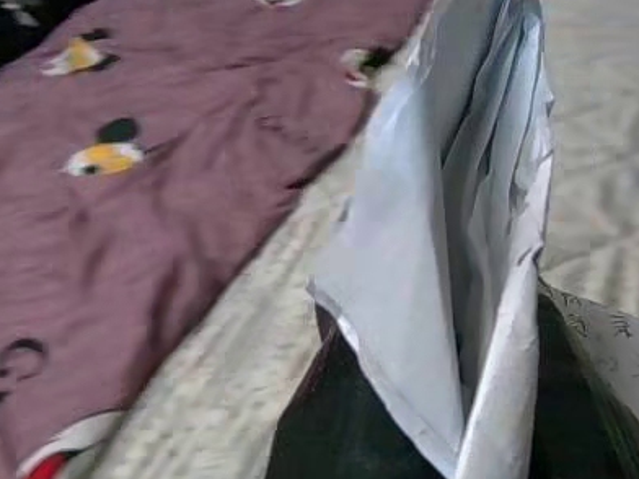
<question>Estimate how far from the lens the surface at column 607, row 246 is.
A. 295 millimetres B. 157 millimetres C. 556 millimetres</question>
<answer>C. 556 millimetres</answer>
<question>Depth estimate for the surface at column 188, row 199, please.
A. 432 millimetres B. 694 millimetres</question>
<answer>B. 694 millimetres</answer>
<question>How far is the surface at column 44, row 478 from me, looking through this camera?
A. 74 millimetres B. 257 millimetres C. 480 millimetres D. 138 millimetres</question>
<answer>C. 480 millimetres</answer>
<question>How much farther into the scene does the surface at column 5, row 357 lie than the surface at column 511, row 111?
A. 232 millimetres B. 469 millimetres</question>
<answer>B. 469 millimetres</answer>
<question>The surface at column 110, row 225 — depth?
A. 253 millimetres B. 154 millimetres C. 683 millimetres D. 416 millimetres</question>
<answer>C. 683 millimetres</answer>
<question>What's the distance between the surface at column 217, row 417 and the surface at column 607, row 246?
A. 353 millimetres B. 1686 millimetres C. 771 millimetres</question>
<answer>A. 353 millimetres</answer>
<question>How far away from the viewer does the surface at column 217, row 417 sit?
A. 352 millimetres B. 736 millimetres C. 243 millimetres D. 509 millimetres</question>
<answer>D. 509 millimetres</answer>
